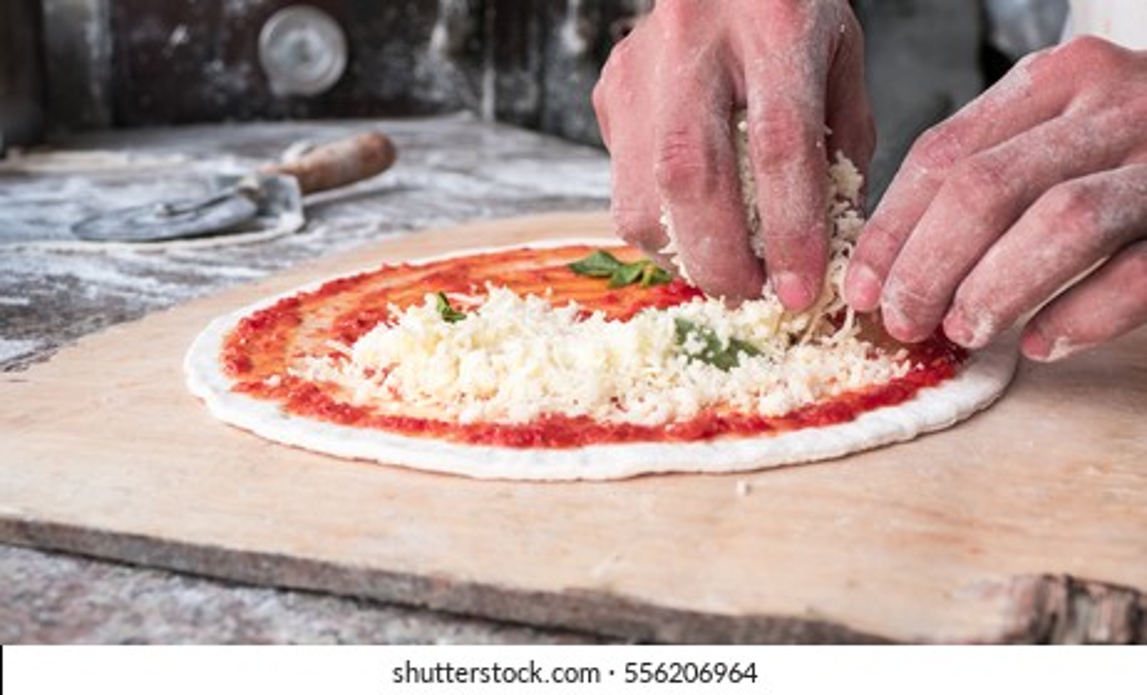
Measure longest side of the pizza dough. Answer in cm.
~29.0 cm.

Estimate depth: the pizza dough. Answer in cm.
~74.9 cm.

